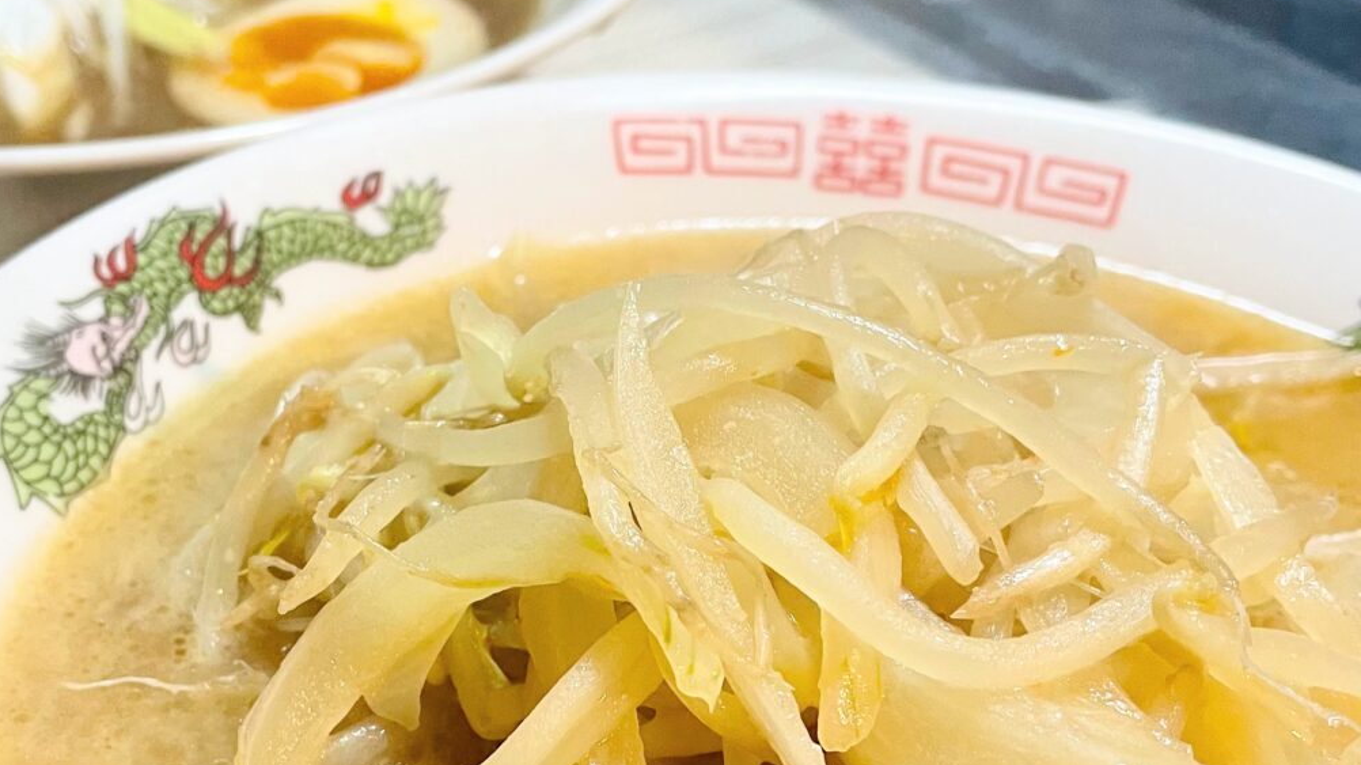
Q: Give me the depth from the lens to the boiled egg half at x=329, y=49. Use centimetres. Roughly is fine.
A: The distance between the lens and the boiled egg half at x=329, y=49 is 35 centimetres.
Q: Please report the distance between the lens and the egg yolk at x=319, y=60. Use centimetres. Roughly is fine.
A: The egg yolk at x=319, y=60 sits 35 centimetres from the camera.
